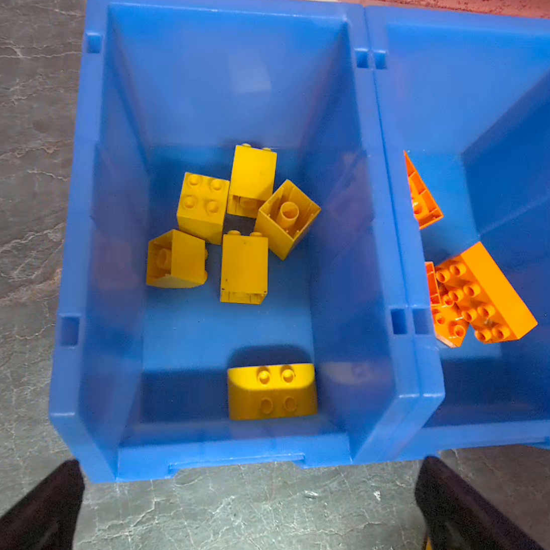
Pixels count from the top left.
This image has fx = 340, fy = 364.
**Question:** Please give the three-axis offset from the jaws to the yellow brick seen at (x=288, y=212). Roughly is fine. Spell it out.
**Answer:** three centimetres right / two centimetres up / seventeen centimetres forward

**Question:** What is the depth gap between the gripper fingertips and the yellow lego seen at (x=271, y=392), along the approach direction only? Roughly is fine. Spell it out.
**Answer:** eleven centimetres

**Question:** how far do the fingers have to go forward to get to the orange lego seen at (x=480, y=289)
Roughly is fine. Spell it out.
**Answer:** fourteen centimetres

